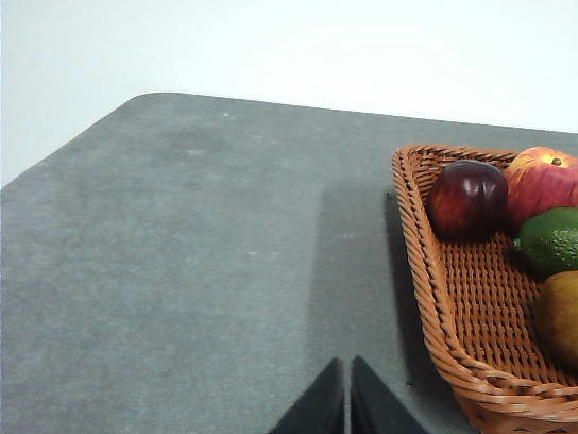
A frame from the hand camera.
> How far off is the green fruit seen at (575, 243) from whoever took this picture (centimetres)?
32.7 cm.
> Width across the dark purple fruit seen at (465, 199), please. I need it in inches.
2.4 in.
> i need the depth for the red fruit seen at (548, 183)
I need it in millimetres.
366 mm.
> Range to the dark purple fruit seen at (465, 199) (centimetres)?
36.6 cm.
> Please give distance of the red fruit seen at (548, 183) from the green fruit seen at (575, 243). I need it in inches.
2.4 in.
